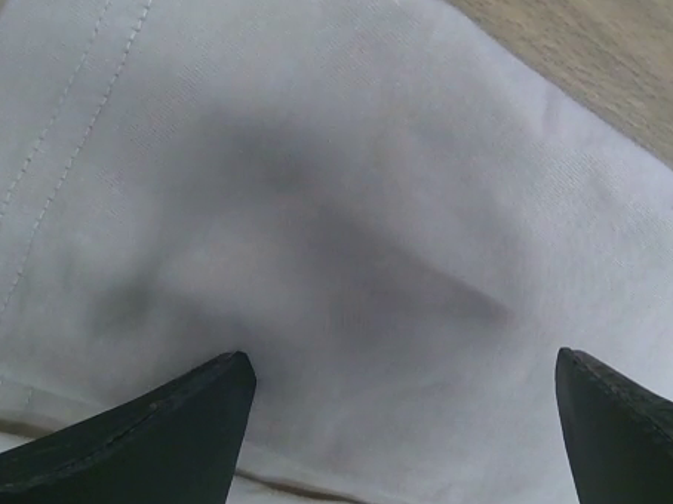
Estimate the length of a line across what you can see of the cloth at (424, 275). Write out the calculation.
Actual size ≈ 13.4 cm
Edge pixels: (369, 502), (483, 34)
Size in the image = √((483 - 369)² + (502 - 34)²) = 482 px
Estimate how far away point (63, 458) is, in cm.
8.1
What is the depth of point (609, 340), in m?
0.180
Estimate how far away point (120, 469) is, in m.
0.088
